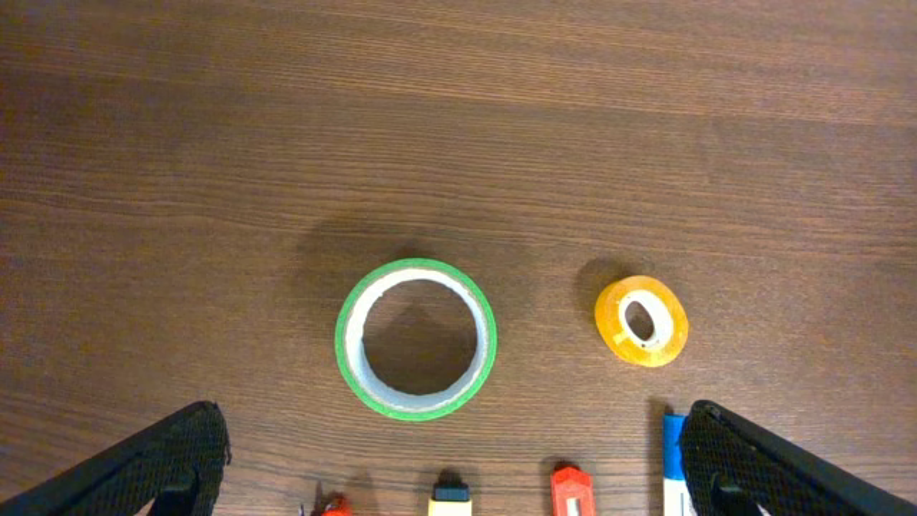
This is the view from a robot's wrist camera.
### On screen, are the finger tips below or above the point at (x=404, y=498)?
above

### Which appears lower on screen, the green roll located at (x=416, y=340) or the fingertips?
the fingertips

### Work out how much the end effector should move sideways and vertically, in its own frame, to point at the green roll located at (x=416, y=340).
28 mm to the left, 111 mm down

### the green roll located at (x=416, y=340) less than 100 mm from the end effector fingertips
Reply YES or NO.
NO

